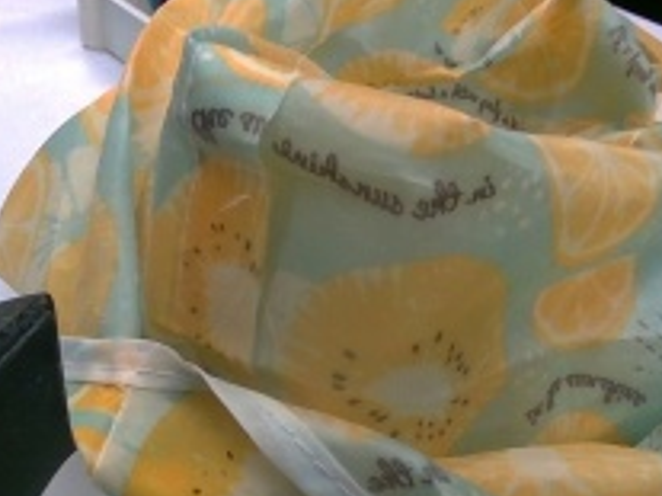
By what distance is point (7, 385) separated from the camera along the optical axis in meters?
0.077

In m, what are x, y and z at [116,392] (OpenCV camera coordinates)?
(-0.035, 0.024, 0.113)

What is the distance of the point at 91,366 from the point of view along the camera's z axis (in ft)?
0.378

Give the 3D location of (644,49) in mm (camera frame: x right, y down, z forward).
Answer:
(104, -66, 232)

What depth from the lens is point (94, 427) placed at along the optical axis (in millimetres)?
107

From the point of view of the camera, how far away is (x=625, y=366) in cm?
14.4

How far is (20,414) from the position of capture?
8.0cm

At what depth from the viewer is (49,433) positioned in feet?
0.285

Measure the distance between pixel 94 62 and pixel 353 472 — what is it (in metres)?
0.349

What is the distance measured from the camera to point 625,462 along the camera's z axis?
11.9 cm

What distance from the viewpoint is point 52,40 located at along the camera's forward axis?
402 millimetres

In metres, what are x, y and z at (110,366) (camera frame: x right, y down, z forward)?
(-0.037, 0.020, 0.115)

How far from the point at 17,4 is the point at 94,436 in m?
0.403

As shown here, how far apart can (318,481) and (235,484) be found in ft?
0.068

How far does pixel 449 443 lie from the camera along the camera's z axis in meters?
0.135
